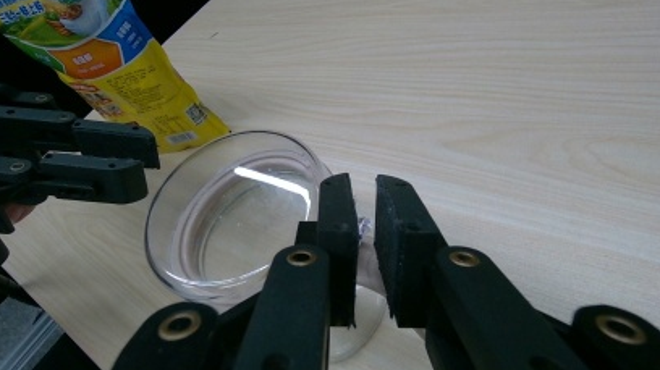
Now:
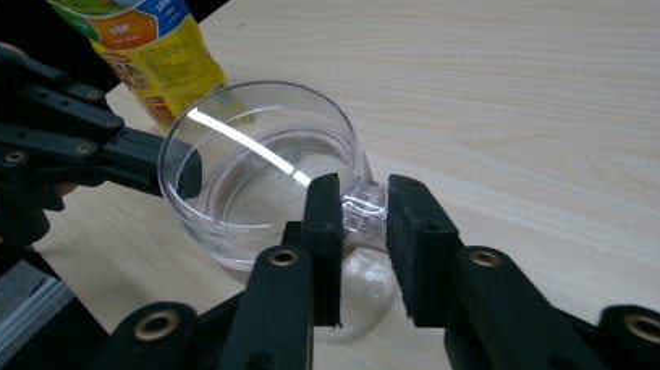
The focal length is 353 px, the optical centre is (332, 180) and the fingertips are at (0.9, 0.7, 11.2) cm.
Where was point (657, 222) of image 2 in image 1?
[638, 211]
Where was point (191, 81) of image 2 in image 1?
[163, 104]
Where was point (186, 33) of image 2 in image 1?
[152, 56]
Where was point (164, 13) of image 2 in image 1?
[126, 39]
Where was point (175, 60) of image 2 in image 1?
[144, 85]
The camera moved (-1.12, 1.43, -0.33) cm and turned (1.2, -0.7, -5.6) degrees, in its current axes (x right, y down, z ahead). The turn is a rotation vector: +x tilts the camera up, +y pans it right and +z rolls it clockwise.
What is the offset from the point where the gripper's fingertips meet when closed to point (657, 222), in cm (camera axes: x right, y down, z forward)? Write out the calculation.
Same point in image 1: (638, 211)
Lens distortion: small
Corrected for the turn = (638, 211) rotated by (-1.2, 0.7, 5.6) degrees = (642, 249)
Disparity in y = 249 - 222 = 27 px
Pixels from centre = 249 - 180 = 69 px
Depth = (focal length * move down - pixels from centre * move ahead) / disparity = (353 * 1.43 - 69 * (-0.33)) / 27 = (504.79 - (-22.77)) / 27 = 527.56 / 27 = 19.5 cm
Right of the camera: about 18.1 cm
Down from the camera: about 2.3 cm
Offset = (right, down, depth) - fingertips = (18.1, 2.3, 19.5) - (0.9, 0.7, 11.2) = (17.2, 1.6, 8.3) cm
Between the fingers? no
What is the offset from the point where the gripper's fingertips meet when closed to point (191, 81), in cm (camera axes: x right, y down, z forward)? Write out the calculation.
Same point in image 1: (163, 104)
Lens distortion: small
Corrected for the turn = (163, 104) rotated by (-1.2, 0.7, 5.6) degrees = (177, 96)
Disparity in y = 96 - 81 = 15 px
Pixels from centre = 96 - 180 = -84 px
Depth = (focal length * move down - pixels from centre * move ahead) / disparity = (353 * 1.43 - (-84) * (-0.33)) / 15 = (504.79 - 27.72) / 15 = 477.07 / 15 = 31.8 cm
Right of the camera = (x - centre x) * depth / focal length = (191 - 332) * 31.8 / 353 = -12.7 cm
Down from the camera = (y - centre y) * depth / focal length = (81 - 180) * 31.8 / 353 = -8.9 cm
Offset = (right, down, depth) - fingertips = (-12.7, -8.9, 31.8) - (0.9, 0.7, 11.2) = (-13.6, -9.6, 20.6) cm
Between the fingers? no
